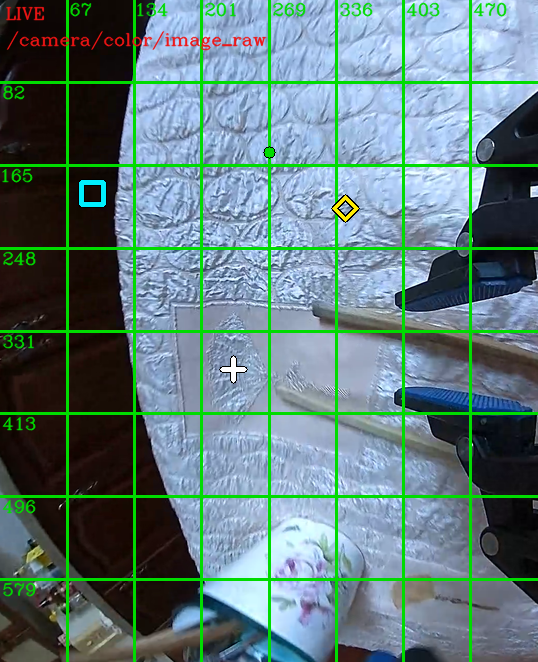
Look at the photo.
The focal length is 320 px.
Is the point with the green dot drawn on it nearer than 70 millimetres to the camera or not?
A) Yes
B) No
B
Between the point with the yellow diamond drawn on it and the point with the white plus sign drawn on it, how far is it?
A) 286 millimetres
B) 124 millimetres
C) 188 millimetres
B
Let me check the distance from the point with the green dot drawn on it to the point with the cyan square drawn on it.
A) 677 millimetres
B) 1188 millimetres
A
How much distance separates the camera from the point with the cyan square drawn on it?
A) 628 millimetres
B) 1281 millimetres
A
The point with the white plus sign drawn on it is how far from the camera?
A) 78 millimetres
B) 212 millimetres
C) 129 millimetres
B
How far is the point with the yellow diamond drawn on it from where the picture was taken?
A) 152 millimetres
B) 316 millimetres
A
